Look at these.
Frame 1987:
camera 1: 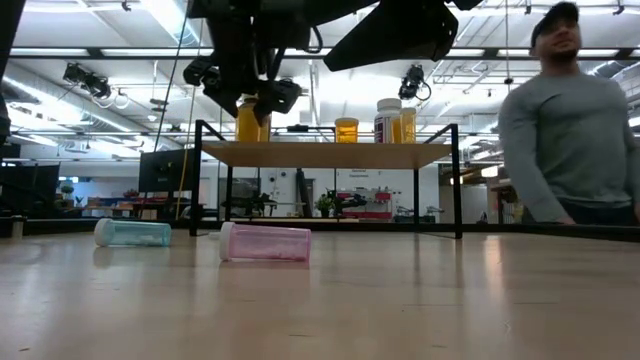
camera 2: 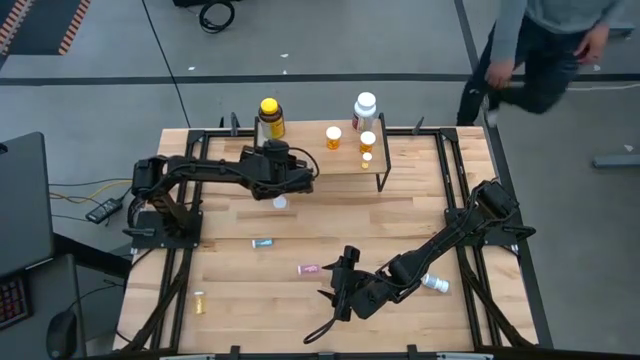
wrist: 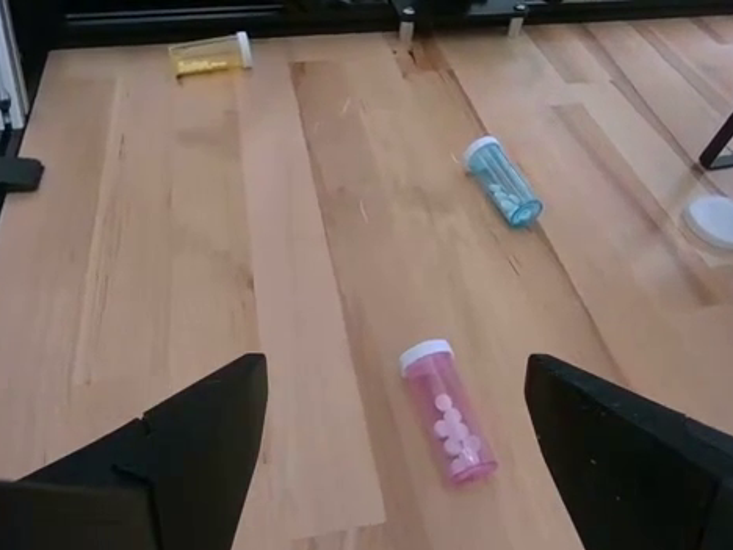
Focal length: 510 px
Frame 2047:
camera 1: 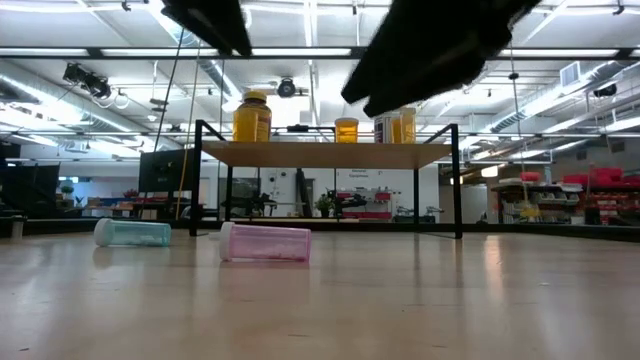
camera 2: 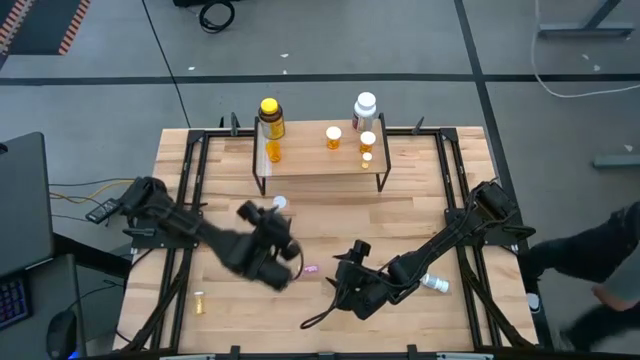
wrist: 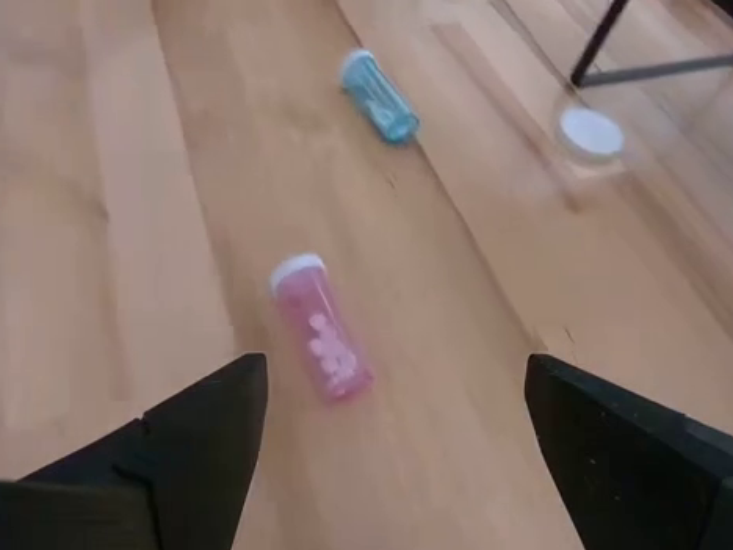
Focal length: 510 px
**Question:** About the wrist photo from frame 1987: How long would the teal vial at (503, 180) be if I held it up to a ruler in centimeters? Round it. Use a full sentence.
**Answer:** Based on the photo, the length of the teal vial at (503, 180) is estimated at 7 cm.

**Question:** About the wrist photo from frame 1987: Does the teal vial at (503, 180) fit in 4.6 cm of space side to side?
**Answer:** yep

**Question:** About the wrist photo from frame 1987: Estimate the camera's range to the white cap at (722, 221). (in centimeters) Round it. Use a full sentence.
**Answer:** The white cap at (722, 221) appears at a camera distance of 33 cm.

